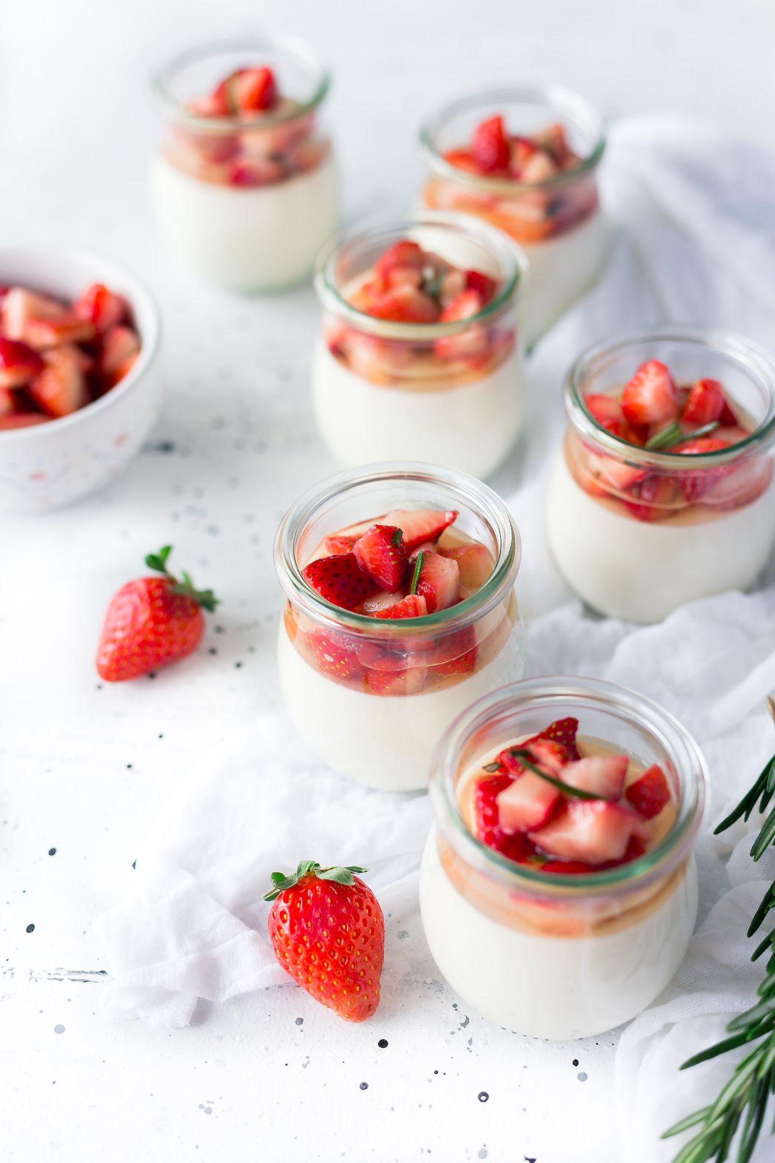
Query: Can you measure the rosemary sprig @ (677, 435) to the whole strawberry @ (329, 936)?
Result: 19.2 cm
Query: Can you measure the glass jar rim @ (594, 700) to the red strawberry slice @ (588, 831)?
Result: 5.3 cm
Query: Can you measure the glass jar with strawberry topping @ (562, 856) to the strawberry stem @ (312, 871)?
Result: 7.3 cm
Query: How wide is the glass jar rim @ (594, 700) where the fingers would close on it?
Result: 7.1 cm
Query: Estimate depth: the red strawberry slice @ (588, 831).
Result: 46.1 cm
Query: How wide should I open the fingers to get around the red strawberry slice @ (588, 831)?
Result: 1.6 cm
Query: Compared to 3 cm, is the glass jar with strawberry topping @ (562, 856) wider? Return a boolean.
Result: true
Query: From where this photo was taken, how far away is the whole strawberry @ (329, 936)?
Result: 49.5 cm
